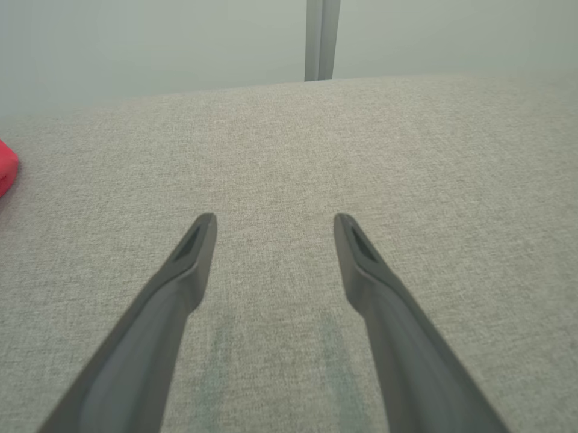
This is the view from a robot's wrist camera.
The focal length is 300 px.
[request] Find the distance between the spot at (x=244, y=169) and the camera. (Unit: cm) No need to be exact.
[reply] 21
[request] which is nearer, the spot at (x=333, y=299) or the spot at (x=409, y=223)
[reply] spot at (x=333, y=299)
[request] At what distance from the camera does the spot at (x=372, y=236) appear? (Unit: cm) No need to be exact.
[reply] 17
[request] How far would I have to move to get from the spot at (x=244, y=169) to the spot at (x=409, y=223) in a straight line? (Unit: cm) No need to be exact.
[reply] 12
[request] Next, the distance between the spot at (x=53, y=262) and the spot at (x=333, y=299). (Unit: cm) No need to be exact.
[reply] 16
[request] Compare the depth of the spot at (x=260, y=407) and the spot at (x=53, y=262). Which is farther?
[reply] spot at (x=53, y=262)
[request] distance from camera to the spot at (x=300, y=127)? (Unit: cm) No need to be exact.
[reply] 26
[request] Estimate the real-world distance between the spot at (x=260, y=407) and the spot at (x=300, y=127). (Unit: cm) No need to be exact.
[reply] 21
